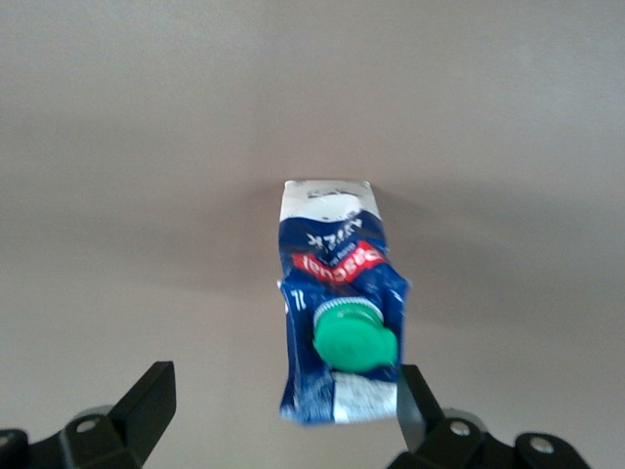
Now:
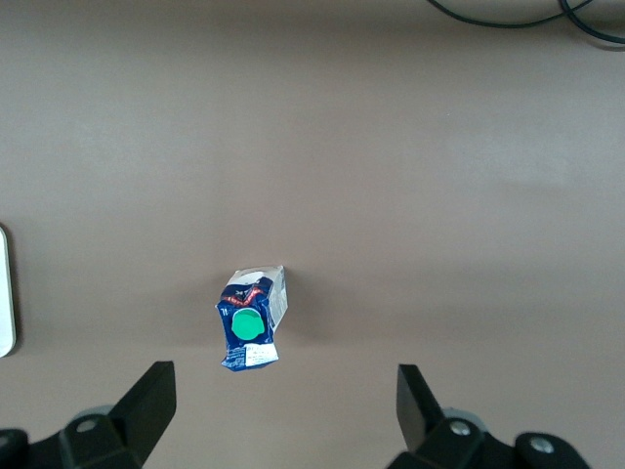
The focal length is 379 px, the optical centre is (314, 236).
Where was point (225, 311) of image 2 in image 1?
[300, 298]
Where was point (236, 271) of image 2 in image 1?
[289, 181]
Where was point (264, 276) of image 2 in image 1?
[362, 207]
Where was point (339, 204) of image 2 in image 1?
[503, 82]
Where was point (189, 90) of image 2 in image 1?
out of view
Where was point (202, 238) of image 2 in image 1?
[237, 116]
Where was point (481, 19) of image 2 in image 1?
out of view
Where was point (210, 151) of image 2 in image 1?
out of view
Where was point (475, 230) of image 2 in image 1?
out of view
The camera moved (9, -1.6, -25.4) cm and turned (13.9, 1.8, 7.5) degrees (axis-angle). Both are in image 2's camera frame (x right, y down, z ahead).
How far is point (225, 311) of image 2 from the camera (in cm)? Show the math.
Match in image 1: (300, 298)
Lens distortion: small
With the camera's turn undone = (300, 298) rotated by (-13.9, -1.8, -7.5) degrees = (302, 401)
Disparity in y = 401 - 311 = 90 px
Pixels from centre = 401 - 236 = 165 px
Depth = (focal length * move down - pixels from centre * move ahead) / disparity = (379 * (-1.6) - 165 * (-25.4)) / 90 = (-606.4 - (-4191)) / 90 = 3584.6 / 90 = 39.8 cm
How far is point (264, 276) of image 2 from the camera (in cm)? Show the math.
Match in image 1: (362, 207)
Lens distortion: small
With the camera's turn undone = (362, 207) rotated by (-13.9, -1.8, -7.5) degrees = (352, 294)
Disparity in x = 352 - 264 = 88 px
Pixels from centre = 352 - 314 = 38 px
Depth = (focal length * move right - pixels from centre * move ahead) / disparity = (379 * 9 - 38 * (-25.4)) / 88 = (3411 - (-965.2)) / 88 = 4376.2 / 88 = 49.7 cm
